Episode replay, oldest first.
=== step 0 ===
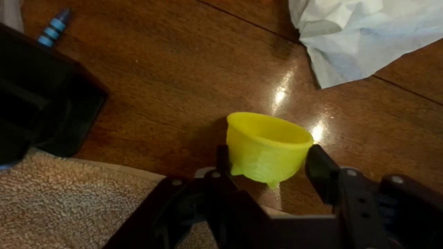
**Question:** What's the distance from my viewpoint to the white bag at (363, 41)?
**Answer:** About 21.0 centimetres

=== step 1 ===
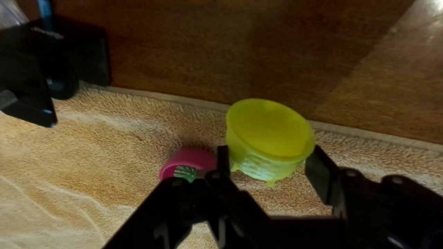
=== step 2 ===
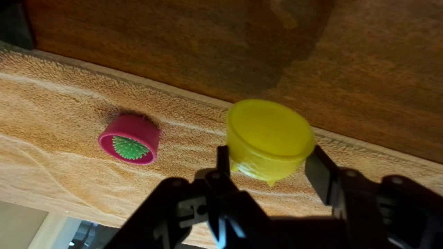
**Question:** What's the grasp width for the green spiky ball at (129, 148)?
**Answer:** About 3.6 centimetres

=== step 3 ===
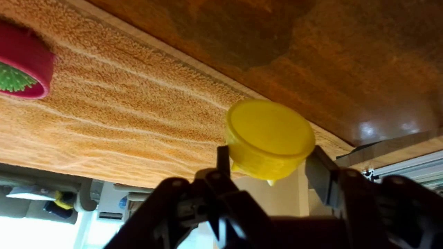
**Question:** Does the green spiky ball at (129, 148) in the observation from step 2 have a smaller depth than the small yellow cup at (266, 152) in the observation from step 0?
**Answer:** No

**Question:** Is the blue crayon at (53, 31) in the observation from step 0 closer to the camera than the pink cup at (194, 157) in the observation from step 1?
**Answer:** Yes

